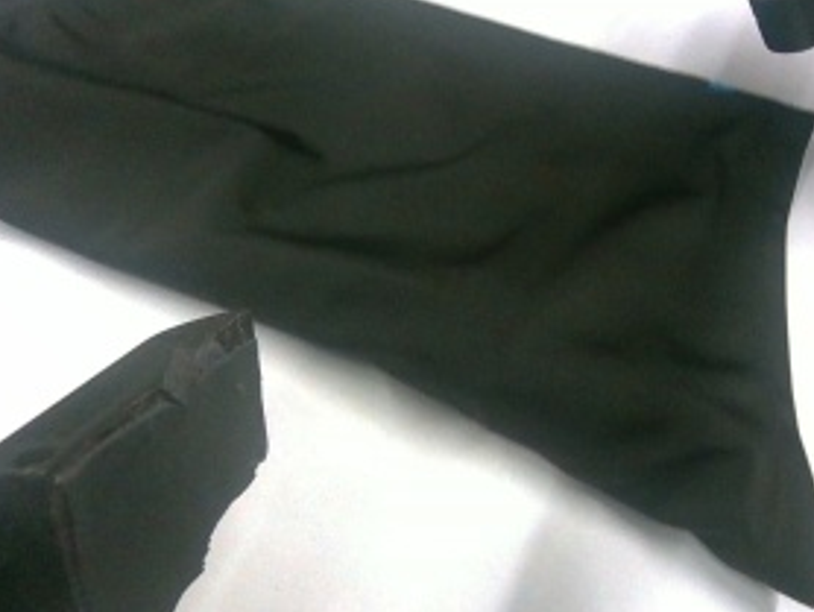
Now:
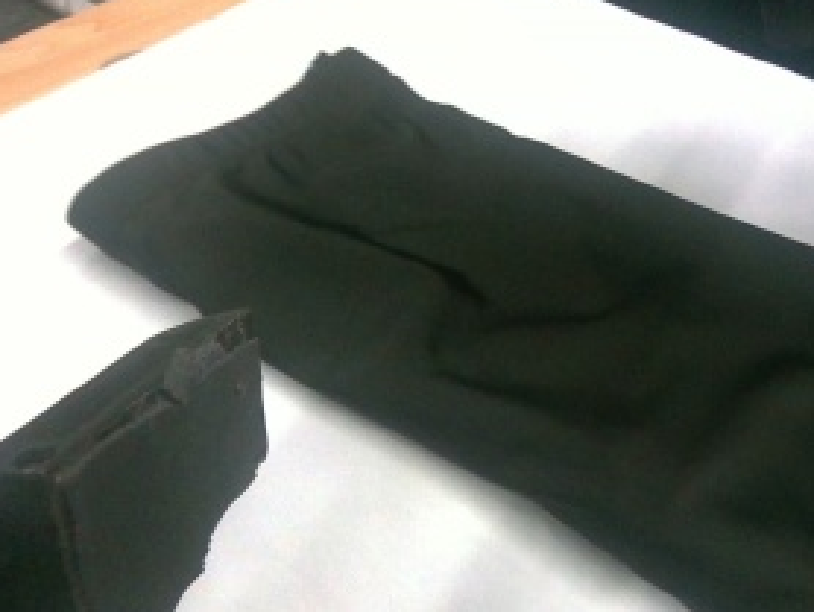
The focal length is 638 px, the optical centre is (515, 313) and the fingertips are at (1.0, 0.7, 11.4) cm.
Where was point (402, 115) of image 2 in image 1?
out of view
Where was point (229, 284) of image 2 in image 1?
out of view
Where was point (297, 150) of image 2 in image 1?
[88, 8]
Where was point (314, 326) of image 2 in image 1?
[105, 194]
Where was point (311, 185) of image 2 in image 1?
[106, 45]
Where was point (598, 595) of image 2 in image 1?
[449, 458]
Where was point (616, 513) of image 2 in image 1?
[456, 362]
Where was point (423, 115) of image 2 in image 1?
out of view
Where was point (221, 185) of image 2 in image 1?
out of view
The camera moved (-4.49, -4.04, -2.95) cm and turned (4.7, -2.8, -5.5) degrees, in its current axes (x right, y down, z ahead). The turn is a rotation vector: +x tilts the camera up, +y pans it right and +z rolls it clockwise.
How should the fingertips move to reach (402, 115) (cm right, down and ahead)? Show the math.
Match in image 1: out of view, so can't triangulate
Depth ≈ 34.0 cm
Right of the camera = (x - centre x) * depth / focal length = (402 - 515) * 34.0 / 638 = -6.0 cm
Down from the camera = (y - centre y) * depth / focal length = (115 - 313) * 34.0 / 638 = -10.6 cm
Offset = (right, down, depth) - fingertips = (-6.0, -10.6, 34.0) - (1.0, 0.7, 11.4) = (-7.0, -11.3, 22.6) cm
Between the fingers? no
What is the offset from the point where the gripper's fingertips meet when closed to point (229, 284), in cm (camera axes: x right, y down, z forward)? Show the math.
Match in image 1: out of view, so can't triangulate
Depth ≈ 26.4 cm
Right of the camera = (x - centre x) * depth / focal length = (229 - 515) * 26.4 / 638 = -11.8 cm
Down from the camera = (y - centre y) * depth / focal length = (284 - 313) * 26.4 / 638 = -1.2 cm
Offset = (right, down, depth) - fingertips = (-11.8, -1.2, 26.4) - (1.0, 0.7, 11.4) = (-12.8, -1.9, 15.0) cm
Between the fingers? no
